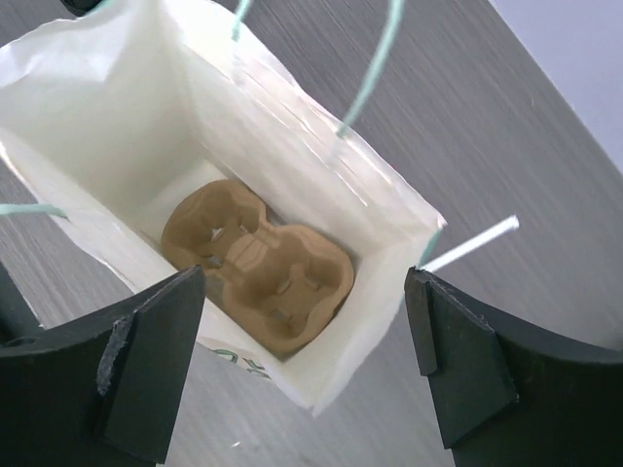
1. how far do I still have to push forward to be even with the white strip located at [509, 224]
23.7 centimeters
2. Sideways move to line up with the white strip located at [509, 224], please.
25.1 centimeters right
